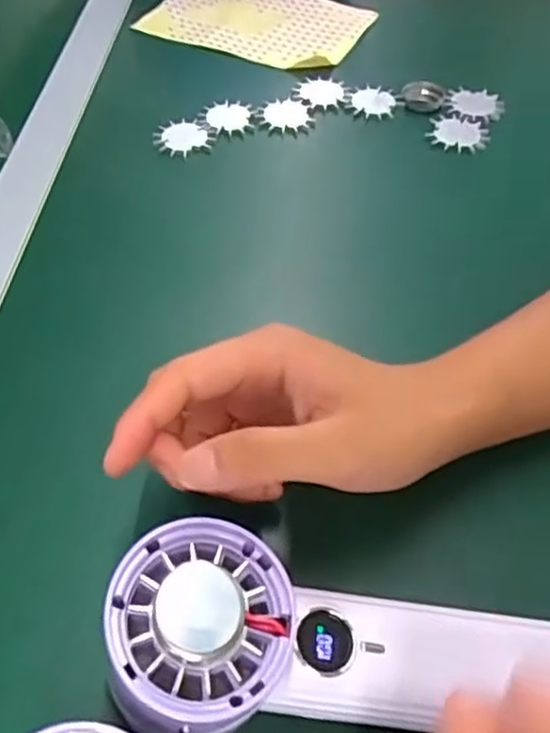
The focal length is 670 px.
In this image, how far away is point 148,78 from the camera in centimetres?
54.3

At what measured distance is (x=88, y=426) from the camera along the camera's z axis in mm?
584

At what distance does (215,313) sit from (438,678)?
0.378 meters

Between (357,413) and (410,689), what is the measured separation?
0.096 meters

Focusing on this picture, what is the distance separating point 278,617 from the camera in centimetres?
23.7

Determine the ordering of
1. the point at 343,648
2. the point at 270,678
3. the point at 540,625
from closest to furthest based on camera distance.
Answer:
the point at 270,678, the point at 343,648, the point at 540,625

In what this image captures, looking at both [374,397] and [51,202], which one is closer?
[374,397]

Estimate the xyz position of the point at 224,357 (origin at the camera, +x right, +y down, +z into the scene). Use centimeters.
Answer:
(-2.0, -0.4, 26.4)

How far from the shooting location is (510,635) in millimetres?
262

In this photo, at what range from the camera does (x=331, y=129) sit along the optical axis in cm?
48.9

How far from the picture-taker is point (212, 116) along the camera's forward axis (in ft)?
1.600

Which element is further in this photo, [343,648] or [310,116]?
[310,116]

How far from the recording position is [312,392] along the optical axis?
0.266 m

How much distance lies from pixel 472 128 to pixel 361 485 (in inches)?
13.08

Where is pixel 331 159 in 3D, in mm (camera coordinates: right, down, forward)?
(41, -154, 489)

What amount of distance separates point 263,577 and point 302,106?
36.9 cm

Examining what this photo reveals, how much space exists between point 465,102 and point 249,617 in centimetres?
42.1

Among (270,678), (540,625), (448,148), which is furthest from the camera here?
(448,148)

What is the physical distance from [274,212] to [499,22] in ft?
1.453

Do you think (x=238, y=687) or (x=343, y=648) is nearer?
(x=238, y=687)

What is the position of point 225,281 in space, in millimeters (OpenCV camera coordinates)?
(-42, -72, 559)

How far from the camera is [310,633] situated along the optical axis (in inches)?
9.70

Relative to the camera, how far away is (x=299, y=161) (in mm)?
489
